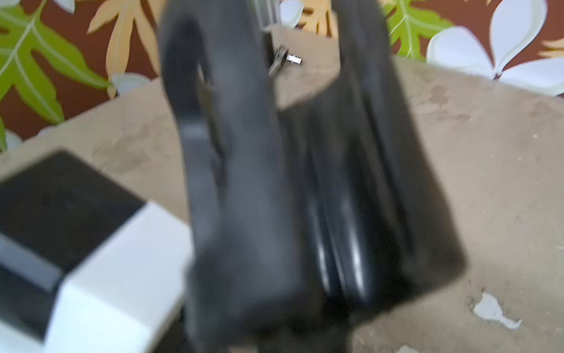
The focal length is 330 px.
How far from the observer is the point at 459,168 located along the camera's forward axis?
328mm

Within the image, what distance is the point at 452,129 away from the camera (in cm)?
37.6

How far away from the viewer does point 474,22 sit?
472 millimetres

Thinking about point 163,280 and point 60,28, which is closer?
point 163,280

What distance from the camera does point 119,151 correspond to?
441 millimetres

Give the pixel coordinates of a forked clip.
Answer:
[284,174]

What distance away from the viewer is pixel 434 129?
1.256ft

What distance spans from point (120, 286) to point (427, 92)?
0.46 meters

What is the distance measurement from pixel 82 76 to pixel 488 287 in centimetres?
60.6

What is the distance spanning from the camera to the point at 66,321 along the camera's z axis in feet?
0.24

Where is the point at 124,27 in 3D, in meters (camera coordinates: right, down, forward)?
(-0.243, -0.215, 0.581)

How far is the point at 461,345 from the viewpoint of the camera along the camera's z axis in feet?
0.66

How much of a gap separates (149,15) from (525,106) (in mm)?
583

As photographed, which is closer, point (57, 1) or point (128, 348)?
point (128, 348)

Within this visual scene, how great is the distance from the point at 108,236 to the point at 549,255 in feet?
1.00

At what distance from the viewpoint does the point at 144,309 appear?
71 mm

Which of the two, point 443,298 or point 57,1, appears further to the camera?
point 57,1

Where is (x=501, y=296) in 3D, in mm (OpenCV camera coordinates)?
(165, 84, 222)
